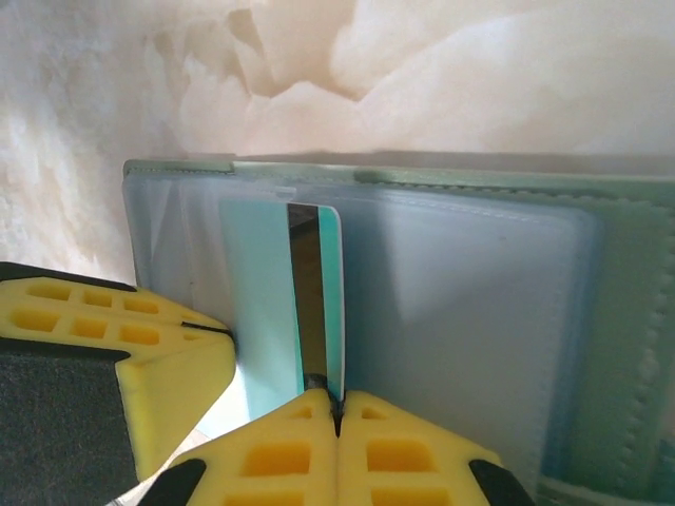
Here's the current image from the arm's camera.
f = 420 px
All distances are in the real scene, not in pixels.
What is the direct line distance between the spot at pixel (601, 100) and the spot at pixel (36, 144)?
25 centimeters
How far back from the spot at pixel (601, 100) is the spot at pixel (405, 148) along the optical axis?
2 centimeters
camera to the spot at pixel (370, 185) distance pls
9 centimeters
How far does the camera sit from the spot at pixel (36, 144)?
21 centimeters
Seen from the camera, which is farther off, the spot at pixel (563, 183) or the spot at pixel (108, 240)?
the spot at pixel (108, 240)
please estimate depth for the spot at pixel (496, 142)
7 centimeters
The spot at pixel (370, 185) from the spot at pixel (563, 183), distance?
4 centimeters
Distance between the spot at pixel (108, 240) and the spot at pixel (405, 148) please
15 centimeters
